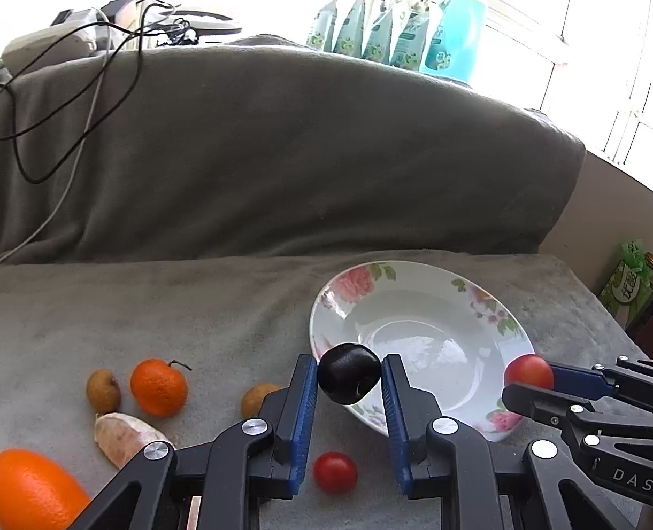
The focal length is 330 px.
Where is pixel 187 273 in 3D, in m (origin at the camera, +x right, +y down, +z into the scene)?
(-0.126, 0.006, 0.279)

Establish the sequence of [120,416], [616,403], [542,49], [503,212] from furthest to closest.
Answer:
[542,49]
[503,212]
[616,403]
[120,416]

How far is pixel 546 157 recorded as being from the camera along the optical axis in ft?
1.149

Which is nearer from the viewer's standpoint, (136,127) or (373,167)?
(136,127)

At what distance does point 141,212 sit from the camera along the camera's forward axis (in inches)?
11.38

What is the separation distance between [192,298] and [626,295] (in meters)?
0.845

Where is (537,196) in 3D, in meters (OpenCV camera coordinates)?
(0.292, -0.100, 0.384)

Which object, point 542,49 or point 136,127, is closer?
point 136,127

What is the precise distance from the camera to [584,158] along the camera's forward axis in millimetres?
375

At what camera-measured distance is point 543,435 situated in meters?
0.185

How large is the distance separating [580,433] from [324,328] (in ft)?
0.556

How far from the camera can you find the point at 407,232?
37.7 centimetres

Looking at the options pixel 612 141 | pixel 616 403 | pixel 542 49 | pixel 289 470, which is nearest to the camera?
pixel 289 470

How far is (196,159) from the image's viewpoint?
0.276 meters

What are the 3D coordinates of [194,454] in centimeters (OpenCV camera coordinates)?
(-3.4, 4.7, 6.8)

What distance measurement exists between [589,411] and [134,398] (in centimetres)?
24.5

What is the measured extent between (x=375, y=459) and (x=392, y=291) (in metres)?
0.146

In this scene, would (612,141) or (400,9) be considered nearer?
(400,9)

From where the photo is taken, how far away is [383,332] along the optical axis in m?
0.256

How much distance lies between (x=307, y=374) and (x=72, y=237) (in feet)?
1.077

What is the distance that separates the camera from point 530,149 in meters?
0.341

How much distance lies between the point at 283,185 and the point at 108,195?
0.589 ft

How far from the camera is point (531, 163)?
35.3 centimetres
